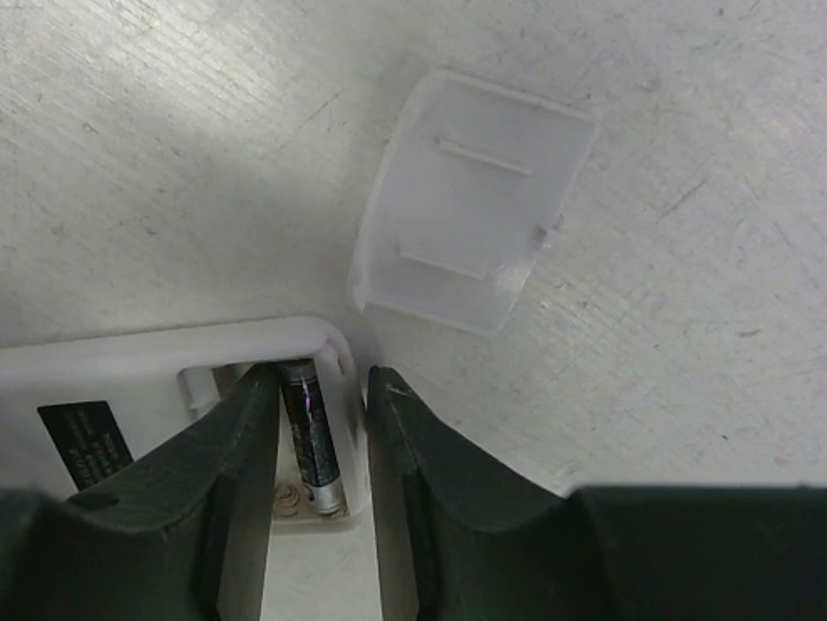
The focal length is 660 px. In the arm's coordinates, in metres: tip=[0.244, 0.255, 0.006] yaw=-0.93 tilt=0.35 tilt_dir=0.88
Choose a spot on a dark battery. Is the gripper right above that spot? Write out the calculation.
Dark battery: at (308, 442)
Going straight down, the gripper lands at: (321, 381)
Error right in the picture ≈ -0.002 m
Error up in the picture ≈ -0.011 m
Picture right, in the arm's axes = (cos(yaw), sin(yaw)) = (cos(-0.93), sin(-0.93)) = (0.598, -0.802)
Picture up, in the arm's axes = (-sin(yaw), cos(yaw)) = (0.802, 0.598)
Move = error right × picture right + error up × picture up = -0.002 × (0.598, -0.802) + (-0.011) × (0.802, 0.598) = (-0.010, -0.005) m
Goal = tip + move = (0.244, 0.255) + (-0.010, -0.005) = (0.234, 0.250) m
Length of the move = √((-0.010)² + (-0.005)²) = 0.011 m
Lined up (within 0.02 m)? 0.011 < 0.02, so yes
